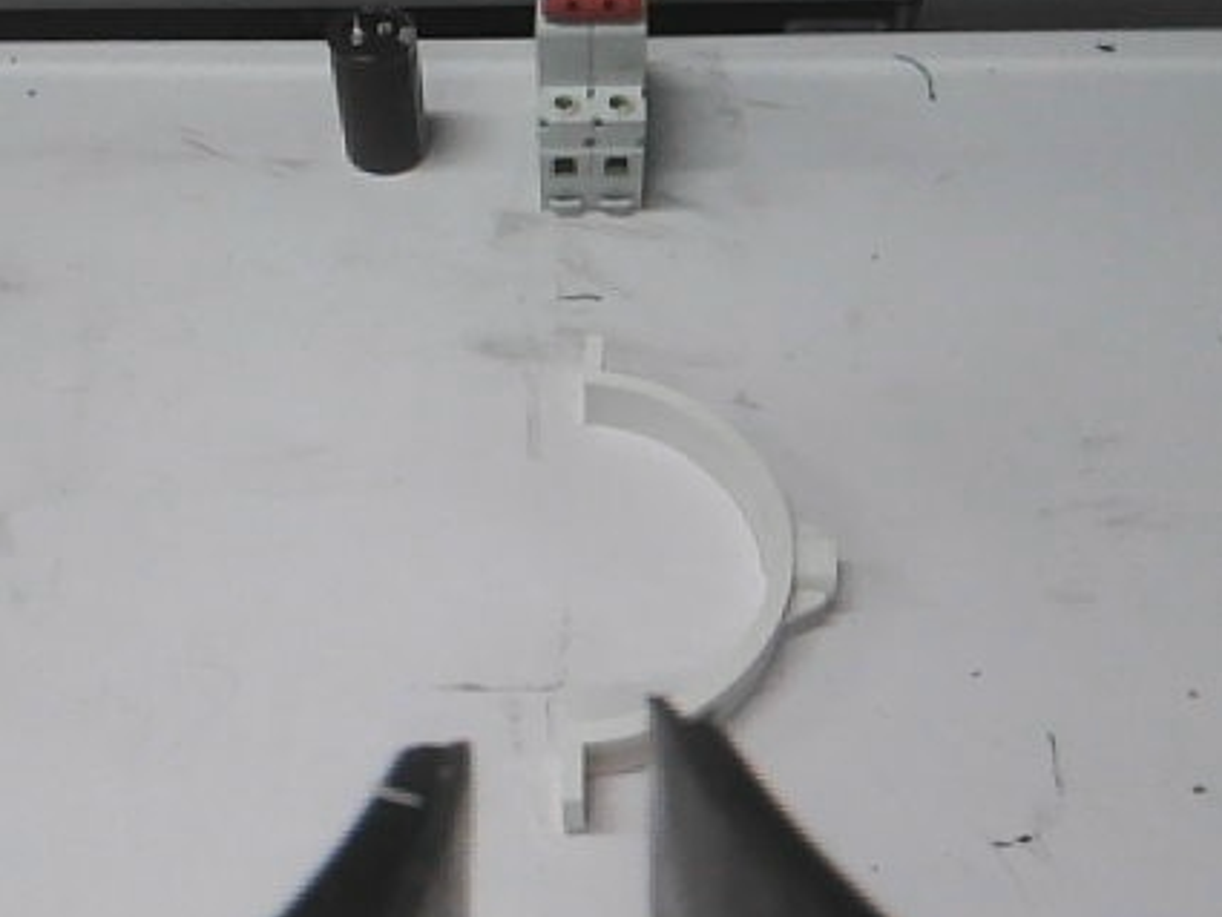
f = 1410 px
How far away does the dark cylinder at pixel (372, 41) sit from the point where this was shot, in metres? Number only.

0.464

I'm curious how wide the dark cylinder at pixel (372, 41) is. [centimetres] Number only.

2.8

